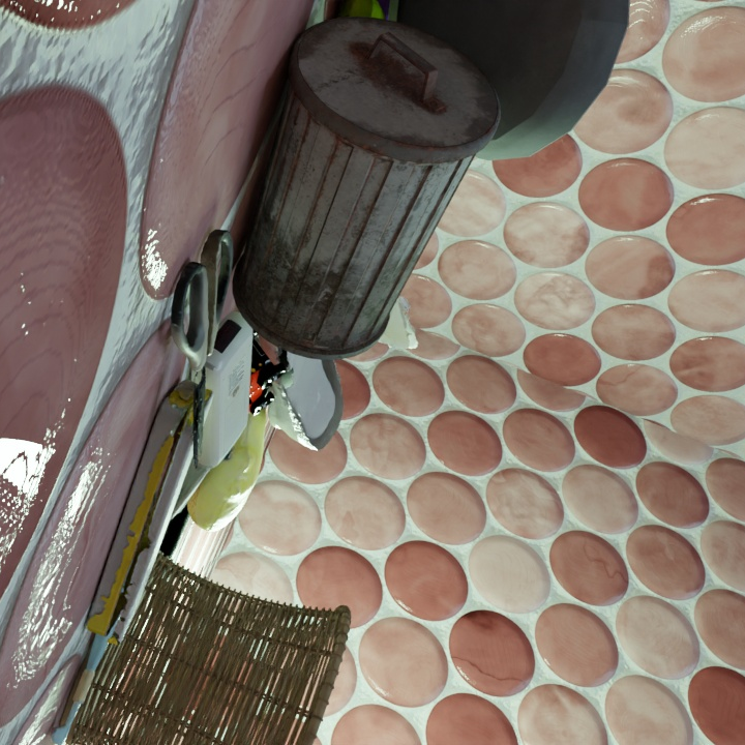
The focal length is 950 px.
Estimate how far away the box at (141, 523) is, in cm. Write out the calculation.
Endpoints: (192, 381), (104, 637)
Actual span ≈ 19.7 cm
Span in pixels = sqrt((192 - 104)^2 + (637 - 381)^2) = 271 px
Depth = focal length * actual span / span in pixels = 950 * 19.7 / 271 = 69.1 cm
